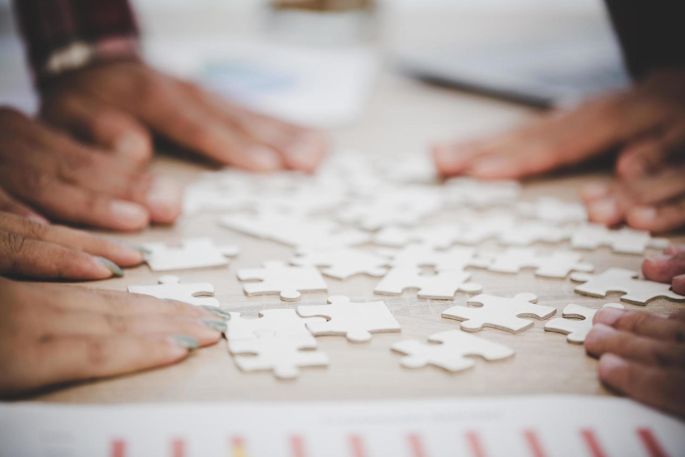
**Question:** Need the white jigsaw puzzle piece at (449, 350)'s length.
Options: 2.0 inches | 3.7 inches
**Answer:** 2.0 inches

